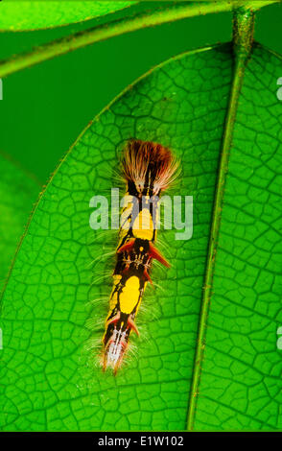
The estimated length of the caterpillar body segment is 4.0 centimeters.
